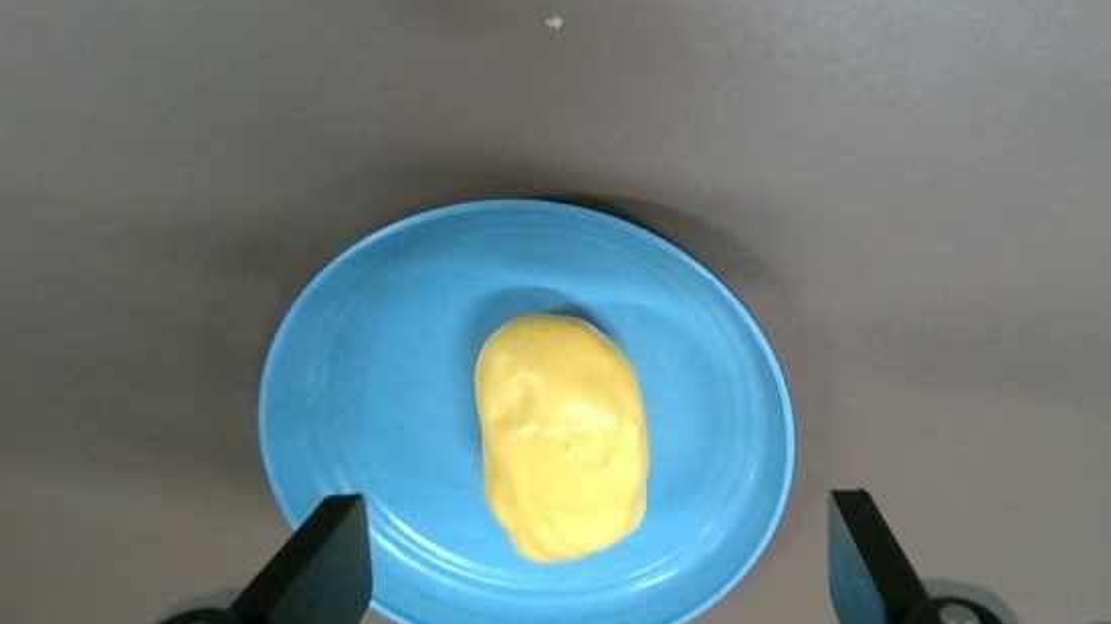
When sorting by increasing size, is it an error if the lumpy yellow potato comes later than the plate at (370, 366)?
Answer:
yes
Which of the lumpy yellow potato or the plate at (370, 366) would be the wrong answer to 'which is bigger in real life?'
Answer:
the lumpy yellow potato
